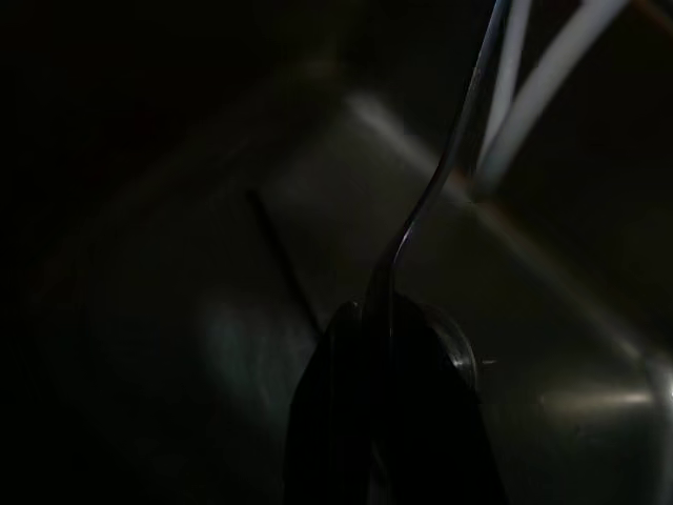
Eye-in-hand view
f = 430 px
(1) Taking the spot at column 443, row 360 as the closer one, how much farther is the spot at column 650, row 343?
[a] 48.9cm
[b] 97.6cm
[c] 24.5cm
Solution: c
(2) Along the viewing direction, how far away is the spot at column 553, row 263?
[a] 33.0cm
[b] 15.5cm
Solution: a
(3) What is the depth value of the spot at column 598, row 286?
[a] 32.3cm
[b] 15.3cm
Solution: a
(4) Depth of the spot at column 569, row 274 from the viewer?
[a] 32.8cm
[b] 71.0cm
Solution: a
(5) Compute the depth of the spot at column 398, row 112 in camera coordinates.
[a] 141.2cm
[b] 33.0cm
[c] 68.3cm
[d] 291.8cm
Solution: b
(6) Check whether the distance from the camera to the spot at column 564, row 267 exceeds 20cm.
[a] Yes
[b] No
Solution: a
